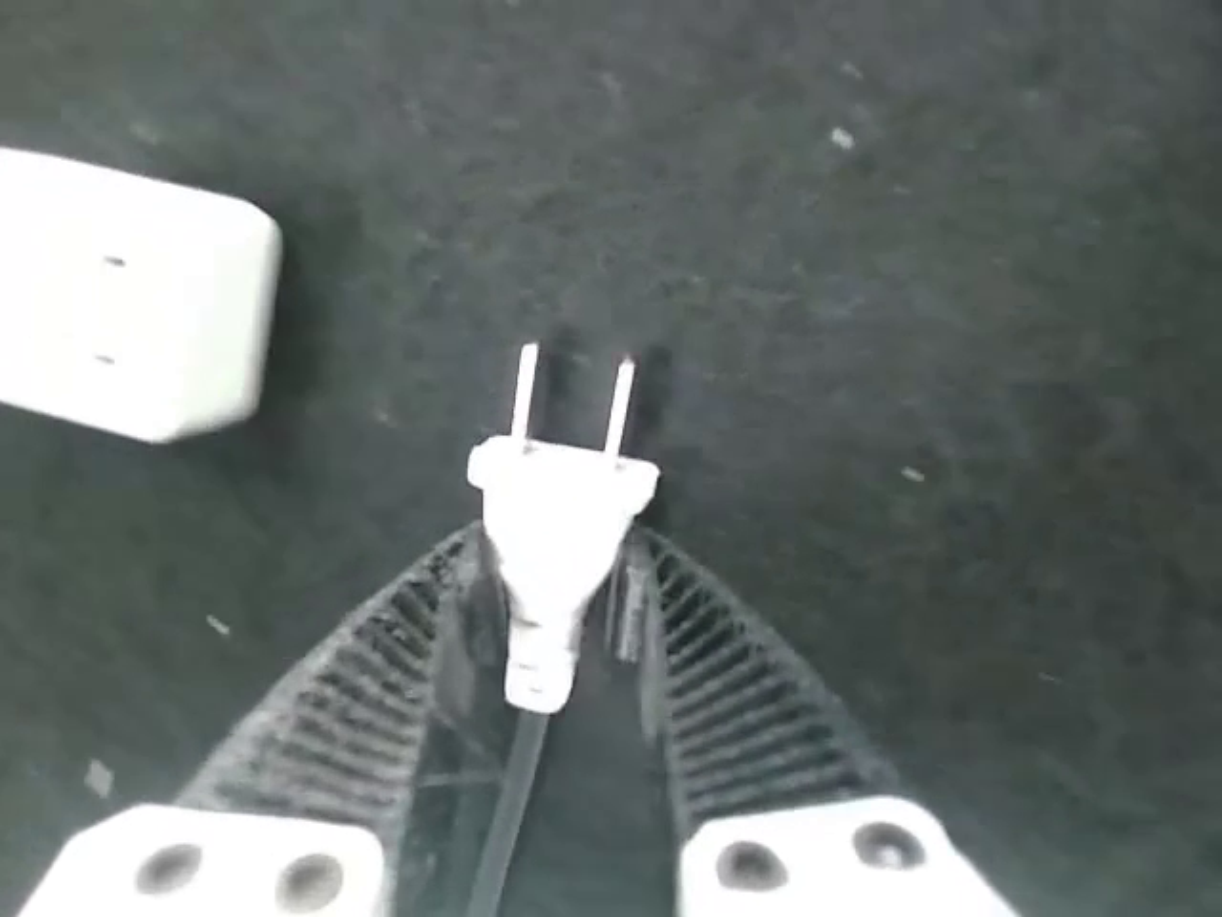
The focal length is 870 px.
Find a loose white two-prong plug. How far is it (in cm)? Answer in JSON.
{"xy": [558, 501], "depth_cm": 11.1}
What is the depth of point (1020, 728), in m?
0.123
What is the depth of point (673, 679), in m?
0.098
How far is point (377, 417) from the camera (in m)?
0.121
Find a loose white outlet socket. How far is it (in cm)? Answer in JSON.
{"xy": [125, 295], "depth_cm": 10.0}
